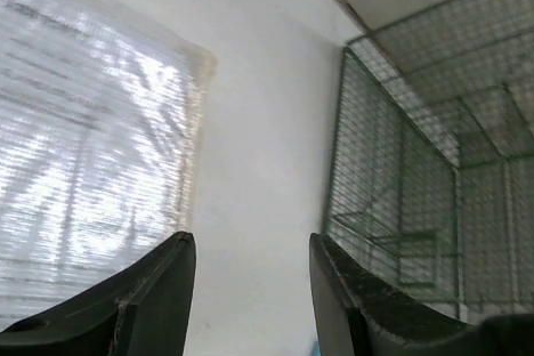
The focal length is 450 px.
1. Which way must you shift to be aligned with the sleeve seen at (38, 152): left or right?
Left, I think.
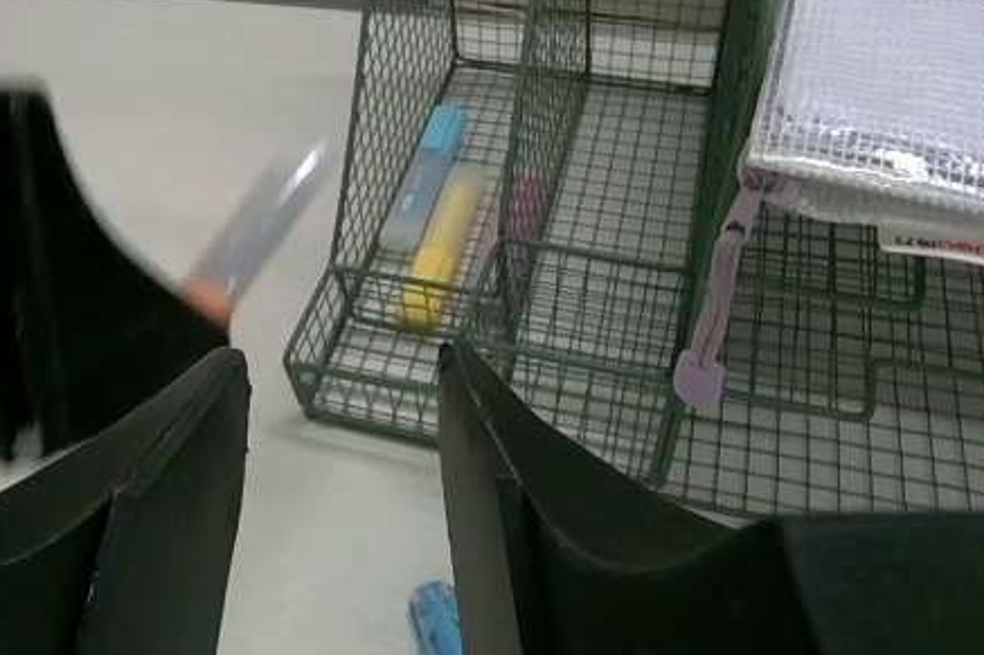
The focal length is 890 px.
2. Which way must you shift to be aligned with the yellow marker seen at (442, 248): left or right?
Right, I think.
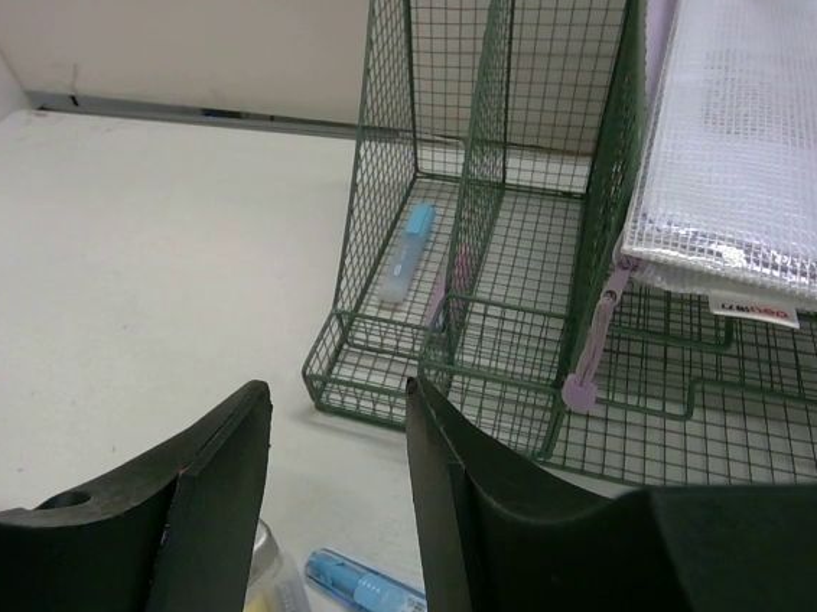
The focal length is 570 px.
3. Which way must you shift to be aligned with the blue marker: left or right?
Right, I think.
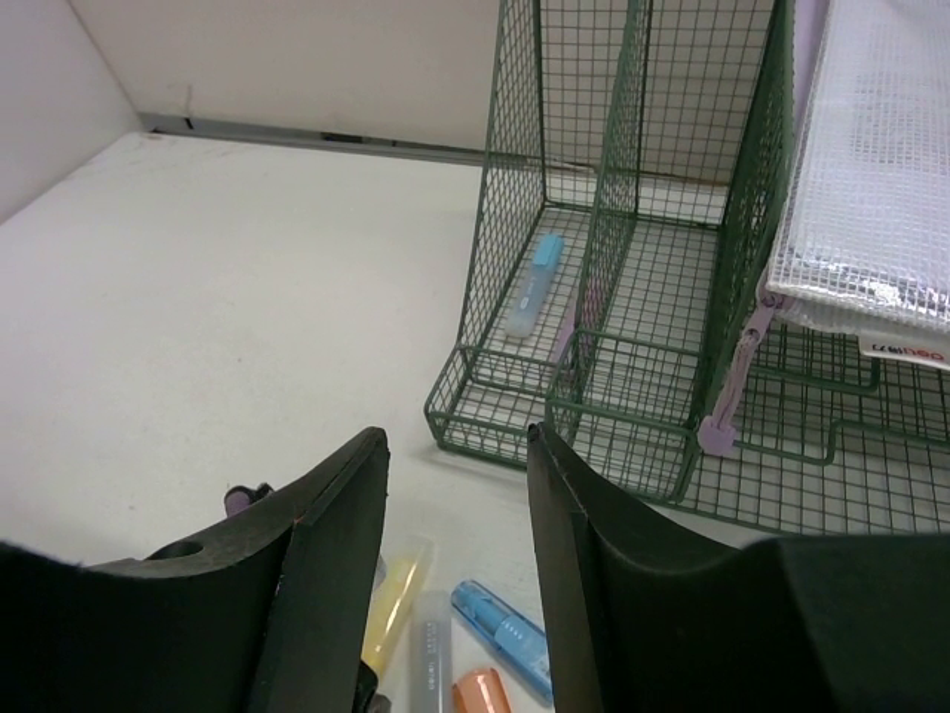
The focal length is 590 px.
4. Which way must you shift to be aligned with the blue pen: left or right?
Right, I think.
